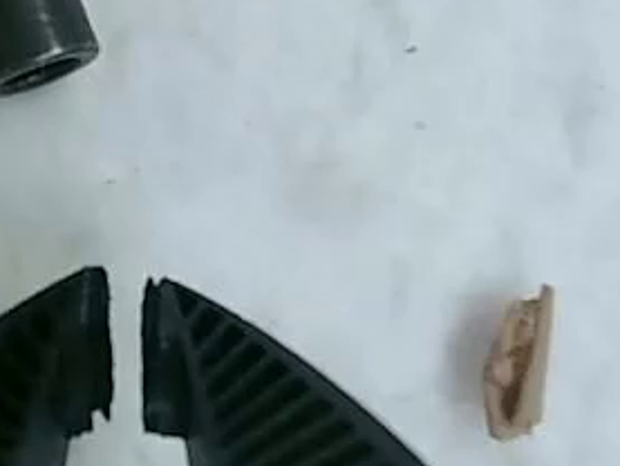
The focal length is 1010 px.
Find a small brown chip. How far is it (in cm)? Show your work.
Location: (522, 359)
Edges: (507, 439), (525, 296)
Size in pixels = √((525 - 507)² + (439 - 296)²) = 144 px
Physical size ≈ 2.0 cm
Distance from the camera = focal length × physical size / size in pixels = 1010 × 2.0 / 144 = 14.0 cm
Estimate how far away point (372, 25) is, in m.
0.149
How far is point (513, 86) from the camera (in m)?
0.151
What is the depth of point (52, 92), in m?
0.141
